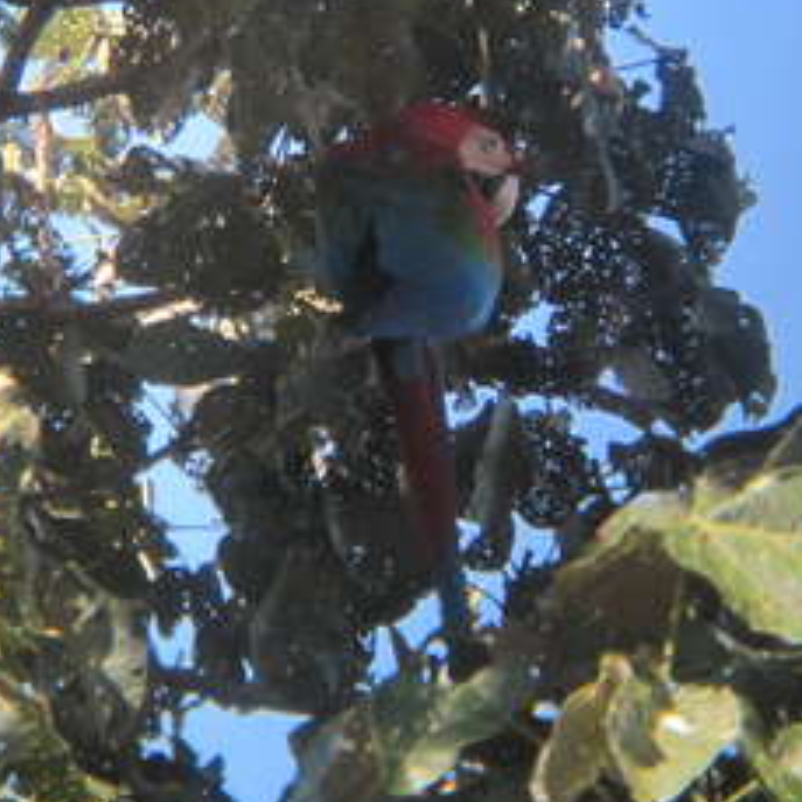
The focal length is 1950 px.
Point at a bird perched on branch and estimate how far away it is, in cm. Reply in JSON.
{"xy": [422, 285], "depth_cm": 271.3}
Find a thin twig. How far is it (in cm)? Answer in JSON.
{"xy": [5, 306], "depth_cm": 280.8}
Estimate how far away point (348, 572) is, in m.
2.908
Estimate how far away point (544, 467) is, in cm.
304.0
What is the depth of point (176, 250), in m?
2.945
